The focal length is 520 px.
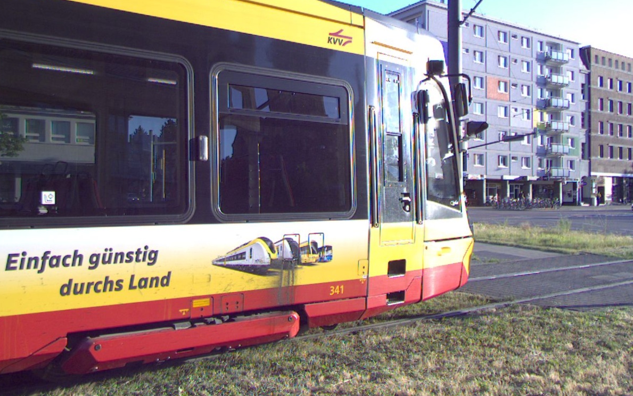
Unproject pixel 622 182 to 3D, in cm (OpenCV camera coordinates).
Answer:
(4403, -229, 8311)

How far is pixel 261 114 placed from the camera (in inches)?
181

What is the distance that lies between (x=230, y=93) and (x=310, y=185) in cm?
213

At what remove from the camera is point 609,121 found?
263ft

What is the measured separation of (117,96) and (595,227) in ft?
57.3

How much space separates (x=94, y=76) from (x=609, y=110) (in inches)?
3413

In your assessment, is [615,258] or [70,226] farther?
[615,258]

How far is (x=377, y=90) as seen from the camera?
6866 mm

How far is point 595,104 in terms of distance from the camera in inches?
3084

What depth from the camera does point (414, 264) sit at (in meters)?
5.92

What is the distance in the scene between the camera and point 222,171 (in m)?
5.18

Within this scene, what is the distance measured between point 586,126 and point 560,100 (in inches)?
336

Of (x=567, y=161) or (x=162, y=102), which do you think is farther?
(x=567, y=161)

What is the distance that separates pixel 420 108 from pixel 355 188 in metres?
1.83

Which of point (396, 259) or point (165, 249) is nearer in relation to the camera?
point (165, 249)

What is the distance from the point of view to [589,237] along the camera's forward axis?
14.9 metres

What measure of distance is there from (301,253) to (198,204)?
3.62 feet

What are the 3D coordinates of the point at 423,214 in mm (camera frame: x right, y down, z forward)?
(1148, 169, 5962)

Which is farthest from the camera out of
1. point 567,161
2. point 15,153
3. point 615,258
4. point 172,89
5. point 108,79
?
point 567,161

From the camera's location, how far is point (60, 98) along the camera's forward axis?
5584mm

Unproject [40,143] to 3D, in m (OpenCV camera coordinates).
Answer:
(-1.92, -0.37, 3.42)

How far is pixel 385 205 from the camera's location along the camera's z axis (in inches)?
222

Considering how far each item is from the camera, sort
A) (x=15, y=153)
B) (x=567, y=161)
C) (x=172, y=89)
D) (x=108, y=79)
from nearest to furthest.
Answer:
(x=15, y=153) < (x=172, y=89) < (x=108, y=79) < (x=567, y=161)
